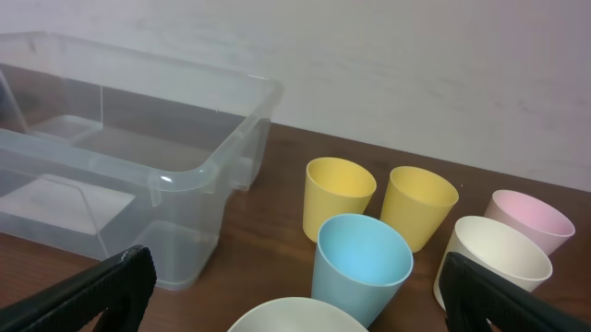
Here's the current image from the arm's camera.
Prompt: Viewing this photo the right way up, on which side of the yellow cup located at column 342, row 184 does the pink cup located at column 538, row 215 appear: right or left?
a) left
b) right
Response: b)

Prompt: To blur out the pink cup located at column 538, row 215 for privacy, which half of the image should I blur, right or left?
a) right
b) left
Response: a)

